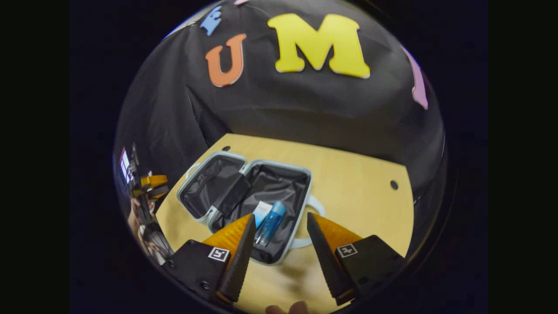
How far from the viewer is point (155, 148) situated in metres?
0.69

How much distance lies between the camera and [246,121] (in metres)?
0.69

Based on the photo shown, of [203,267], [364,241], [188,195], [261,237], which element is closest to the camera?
[203,267]

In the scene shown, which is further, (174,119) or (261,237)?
(174,119)

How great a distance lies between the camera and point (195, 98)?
22.28 inches

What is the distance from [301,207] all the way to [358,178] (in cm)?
27.7

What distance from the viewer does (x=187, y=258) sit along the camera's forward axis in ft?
0.19

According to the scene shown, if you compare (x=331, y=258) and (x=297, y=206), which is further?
(x=297, y=206)

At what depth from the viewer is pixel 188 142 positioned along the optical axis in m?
0.77

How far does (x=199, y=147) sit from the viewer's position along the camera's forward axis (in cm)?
80.9

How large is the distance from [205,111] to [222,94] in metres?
0.14

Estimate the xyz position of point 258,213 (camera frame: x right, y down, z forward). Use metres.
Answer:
(-0.047, 0.130, 0.370)

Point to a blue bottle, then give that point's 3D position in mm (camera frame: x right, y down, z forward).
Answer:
(270, 226), at (-14, 159, 330)

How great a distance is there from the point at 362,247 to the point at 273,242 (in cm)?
29.2

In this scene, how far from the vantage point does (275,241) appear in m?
0.31

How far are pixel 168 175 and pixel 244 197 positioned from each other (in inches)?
30.28

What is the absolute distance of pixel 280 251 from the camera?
0.952 ft

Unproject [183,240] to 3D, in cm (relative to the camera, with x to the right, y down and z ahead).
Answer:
(-29.7, 25.6, 33.2)

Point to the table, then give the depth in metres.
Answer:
[357,192], 0.428 metres
